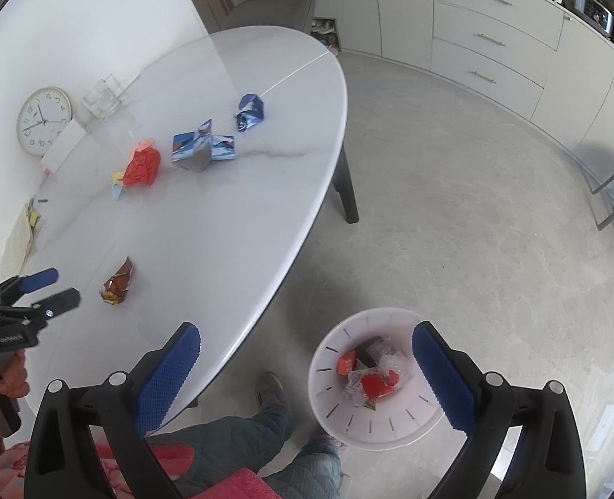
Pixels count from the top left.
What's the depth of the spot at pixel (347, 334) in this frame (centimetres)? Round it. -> 47 cm
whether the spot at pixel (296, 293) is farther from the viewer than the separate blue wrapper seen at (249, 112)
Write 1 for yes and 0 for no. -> 1
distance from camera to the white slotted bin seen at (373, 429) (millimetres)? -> 391 mm
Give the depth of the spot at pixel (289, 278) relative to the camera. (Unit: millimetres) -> 1012 mm
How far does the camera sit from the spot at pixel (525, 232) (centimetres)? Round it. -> 88 cm
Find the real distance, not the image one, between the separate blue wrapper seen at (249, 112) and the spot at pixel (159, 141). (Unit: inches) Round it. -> 8 in
